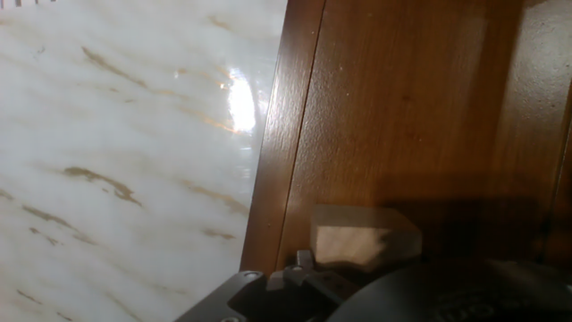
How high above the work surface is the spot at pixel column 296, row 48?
It's 0 millimeters up.
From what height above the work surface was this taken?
It's 247 millimeters up.
